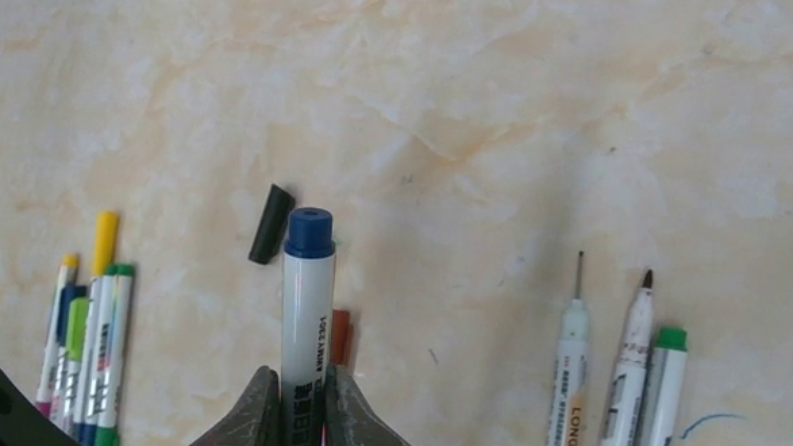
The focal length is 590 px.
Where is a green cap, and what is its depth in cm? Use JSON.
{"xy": [670, 335], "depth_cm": 20.8}
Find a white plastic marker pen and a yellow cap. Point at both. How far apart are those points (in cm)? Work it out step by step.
White plastic marker pen: at (308, 248), depth ≈ 11.6 cm
Yellow cap: at (106, 220), depth ≈ 37.1 cm
Difference across the image ≈ 14.1 cm
Depth difference = 37.1 - 11.6 = 25.5 cm
Straight-line distance = √(difference across the image² + depth difference²) = √(14.1² + 25.5²) = 29.1 cm
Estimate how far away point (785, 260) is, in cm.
19.9
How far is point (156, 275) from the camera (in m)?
0.354
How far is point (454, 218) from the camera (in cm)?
26.1
